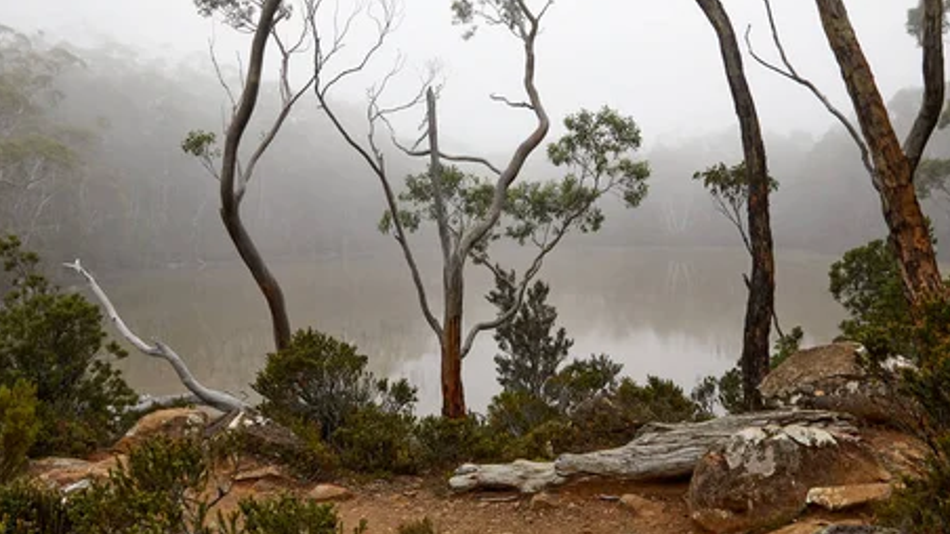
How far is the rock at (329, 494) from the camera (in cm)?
484.0
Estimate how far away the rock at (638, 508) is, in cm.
411.7
